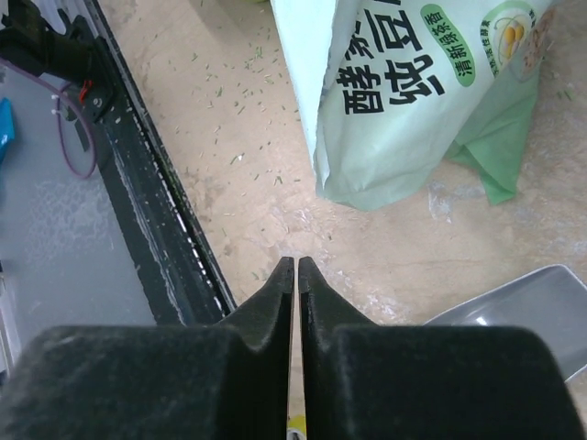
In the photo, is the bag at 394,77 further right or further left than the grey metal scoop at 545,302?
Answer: Left
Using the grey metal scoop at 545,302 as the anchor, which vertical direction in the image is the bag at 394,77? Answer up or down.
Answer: Up
